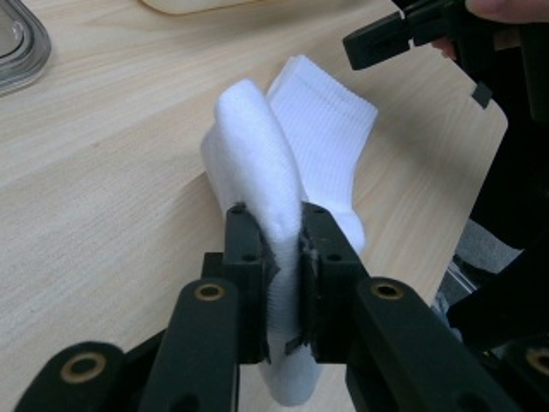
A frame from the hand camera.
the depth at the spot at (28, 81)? 6.7 inches
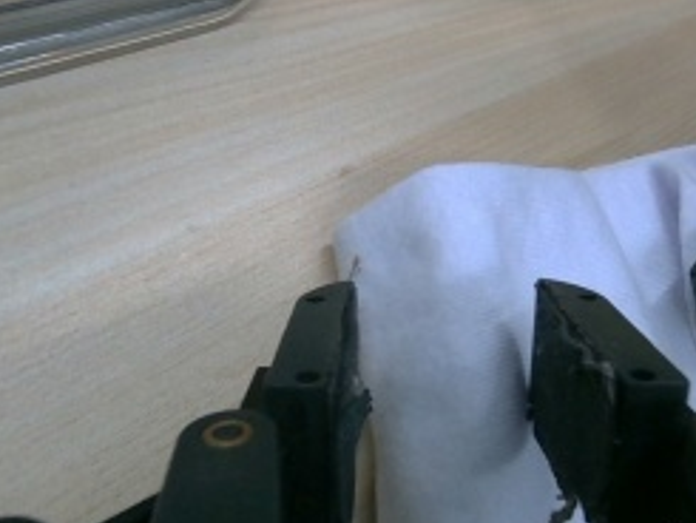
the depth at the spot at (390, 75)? 6.3 inches
